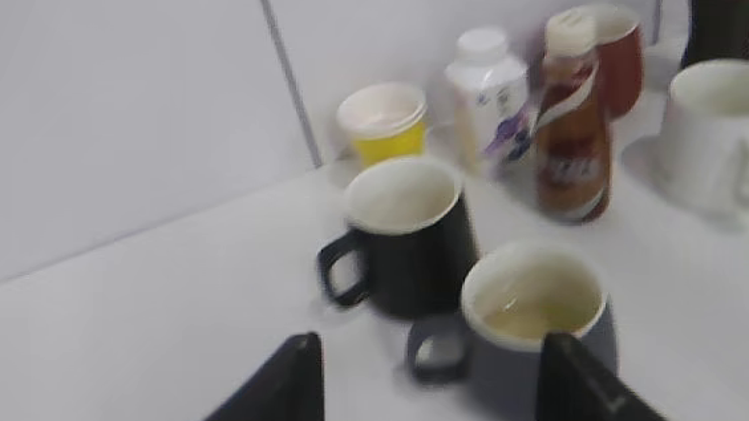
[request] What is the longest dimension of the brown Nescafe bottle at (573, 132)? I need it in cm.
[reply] 16.1
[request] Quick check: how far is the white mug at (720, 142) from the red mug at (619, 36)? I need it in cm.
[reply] 15.7
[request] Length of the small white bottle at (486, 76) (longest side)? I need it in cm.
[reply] 11.6
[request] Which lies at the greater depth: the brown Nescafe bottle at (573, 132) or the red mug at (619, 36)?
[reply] red mug
